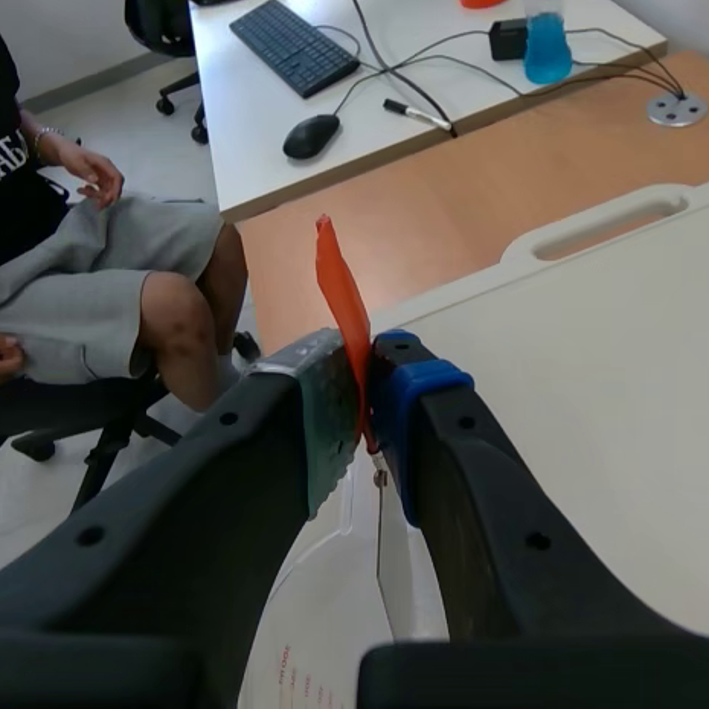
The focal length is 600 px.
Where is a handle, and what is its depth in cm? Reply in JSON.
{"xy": [667, 198], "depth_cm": 38.5}
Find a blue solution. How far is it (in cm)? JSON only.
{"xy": [548, 52], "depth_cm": 82.6}
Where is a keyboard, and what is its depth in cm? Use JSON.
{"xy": [295, 49], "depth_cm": 105.3}
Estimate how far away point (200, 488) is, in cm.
7.4
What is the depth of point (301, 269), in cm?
73.8
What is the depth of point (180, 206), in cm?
111.6
